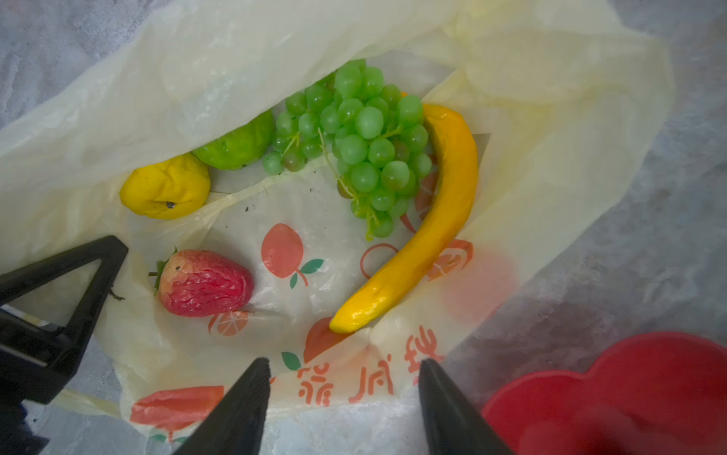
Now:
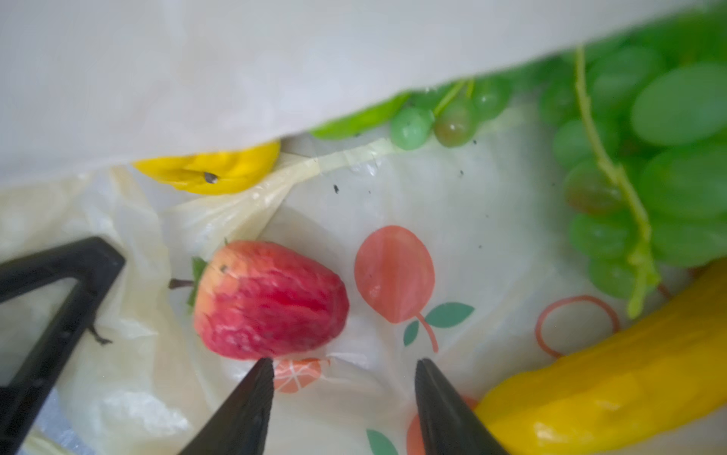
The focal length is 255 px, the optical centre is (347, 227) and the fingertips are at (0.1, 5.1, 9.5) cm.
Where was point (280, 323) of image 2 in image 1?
[212, 297]
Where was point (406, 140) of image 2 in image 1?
[270, 169]
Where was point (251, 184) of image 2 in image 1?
[194, 210]
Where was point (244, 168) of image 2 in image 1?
[189, 195]
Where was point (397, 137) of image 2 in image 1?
[266, 169]
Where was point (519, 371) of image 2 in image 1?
[353, 290]
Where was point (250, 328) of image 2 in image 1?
[195, 299]
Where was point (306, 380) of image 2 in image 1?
[241, 323]
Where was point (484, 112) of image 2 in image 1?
[308, 153]
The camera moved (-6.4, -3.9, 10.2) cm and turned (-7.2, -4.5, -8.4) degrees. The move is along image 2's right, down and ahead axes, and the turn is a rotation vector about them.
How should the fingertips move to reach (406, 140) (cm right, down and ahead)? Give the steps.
Same point in image 1: (270, 169)
Lens distortion: small
Without the rotation = (270, 169) rotated by (7.2, 4.5, 8.4) degrees = (301, 126)
Shift in x = 301 - 406 = -105 px
Pixels from centre = 301 - 347 = -46 px
Depth = (focal length × move right - pixels from centre × move ahead) / shift = (255 × (-6.4) - (-46) × 10.2) / (-105) = (-1632 - (-469.2)) / (-105) = -1162.8 / (-105) = 11.1 cm
Right of the camera ≈ 2.5 cm
Down from the camera ≈ -3.5 cm
Offset = (right, down, depth) - fingertips = (2.5, -3.5, 11.1) - (0.1, 5.1, 9.5) = (2.4, -8.6, 1.6) cm
Between the fingers? no
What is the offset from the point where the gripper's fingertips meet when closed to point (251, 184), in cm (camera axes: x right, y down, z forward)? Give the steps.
Same point in image 1: (194, 210)
Lens distortion: small
Without the rotation = (194, 210) rotated by (7.2, 4.5, 8.4) degrees = (223, 158)
Shift in x = 223 - 251 = -28 px
Pixels from centre = 223 - 347 = -124 px
Depth = (focal length × move right - pixels from centre × move ahead) / shift = (255 × (-6.4) - (-124) × 10.2) / (-28) = (-1632 - (-1264.8)) / (-28) = -367.2 / (-28) = 13.1 cm
Right of the camera = (x - centre x) × depth / focal length = (251 - 347) × 13.1 / 255 = -4.9 cm
Down from the camera = (y - centre y) × depth / focal length = (184 - 227) × 13.1 / 255 = -2.2 cm
Offset = (right, down, depth) - fingertips = (-4.9, -2.2, 13.1) - (0.1, 5.1, 9.5) = (-5.0, -7.3, 3.6) cm
Between the fingers? no
